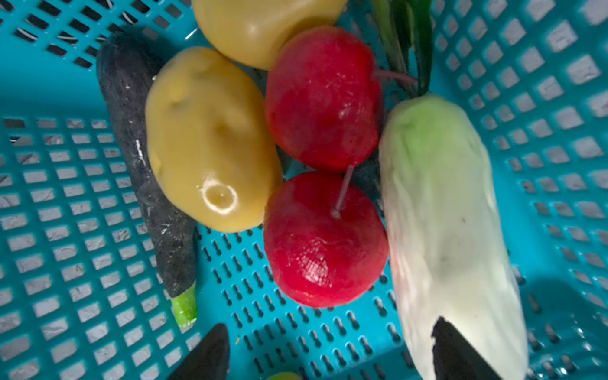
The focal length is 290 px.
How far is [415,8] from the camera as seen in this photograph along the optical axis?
0.333ft

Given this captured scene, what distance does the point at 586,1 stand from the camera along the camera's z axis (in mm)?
62

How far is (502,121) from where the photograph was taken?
0.115 m

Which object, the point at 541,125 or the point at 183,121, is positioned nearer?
the point at 541,125

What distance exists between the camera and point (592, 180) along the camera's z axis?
0.087 m

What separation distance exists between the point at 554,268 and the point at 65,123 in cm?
28.5

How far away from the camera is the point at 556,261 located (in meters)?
0.128

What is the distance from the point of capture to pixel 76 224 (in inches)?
6.92

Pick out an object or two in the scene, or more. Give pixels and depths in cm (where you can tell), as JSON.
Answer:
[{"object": "cucumber", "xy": [143, 146]}, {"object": "radish", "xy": [444, 215], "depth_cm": 10.8}, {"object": "teal basket", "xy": [606, 102], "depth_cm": 7.0}]

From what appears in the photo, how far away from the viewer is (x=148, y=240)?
200 mm

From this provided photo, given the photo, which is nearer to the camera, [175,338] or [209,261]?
[175,338]

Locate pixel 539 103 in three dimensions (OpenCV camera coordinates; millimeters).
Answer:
(82, -28, 92)

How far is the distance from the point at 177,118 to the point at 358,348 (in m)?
0.154

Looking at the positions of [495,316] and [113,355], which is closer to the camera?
[495,316]

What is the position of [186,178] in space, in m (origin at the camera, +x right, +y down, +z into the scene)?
(-0.055, -0.006, 0.146)

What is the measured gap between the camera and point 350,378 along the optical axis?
0.179 meters

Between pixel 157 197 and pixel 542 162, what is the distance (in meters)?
0.197

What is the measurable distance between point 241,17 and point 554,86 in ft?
0.418
